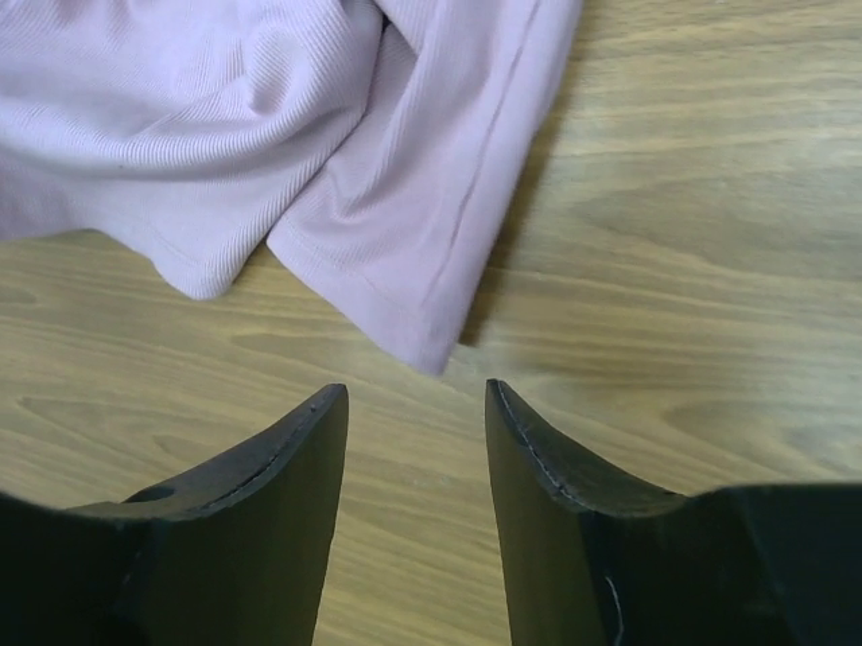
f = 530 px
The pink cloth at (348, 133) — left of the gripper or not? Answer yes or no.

yes

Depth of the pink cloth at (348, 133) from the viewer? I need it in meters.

0.199 m

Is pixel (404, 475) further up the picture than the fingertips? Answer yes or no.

no

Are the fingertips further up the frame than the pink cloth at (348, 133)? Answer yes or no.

no

